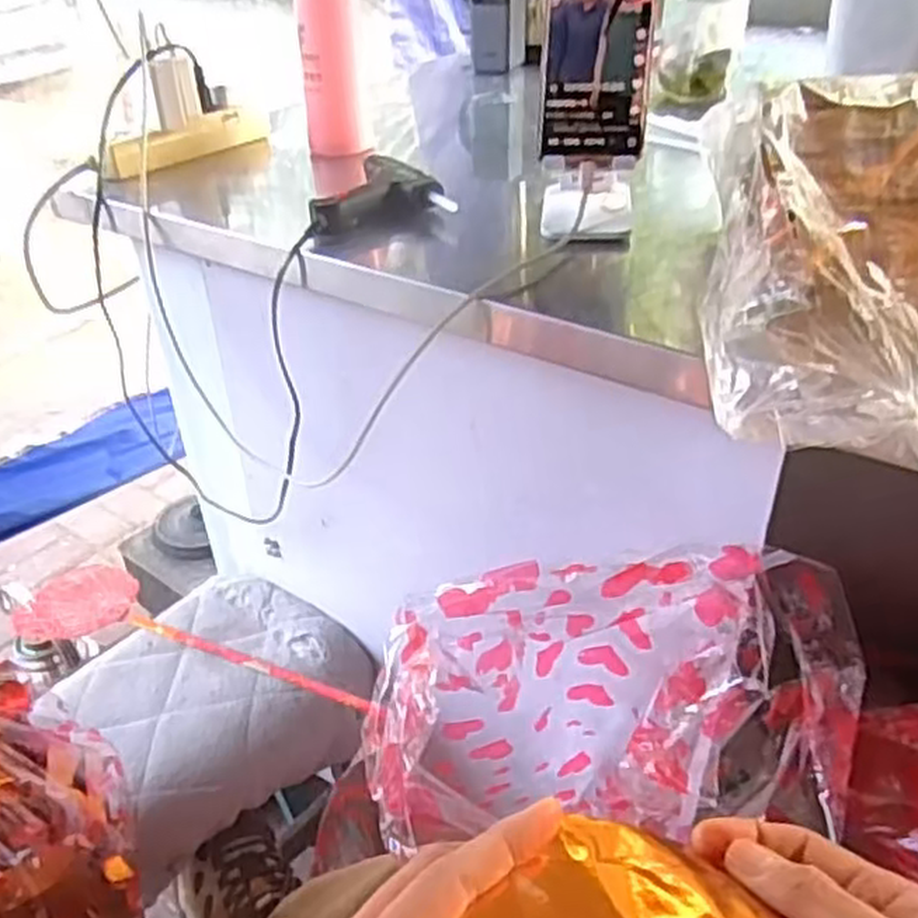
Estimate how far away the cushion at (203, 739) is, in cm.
89.6
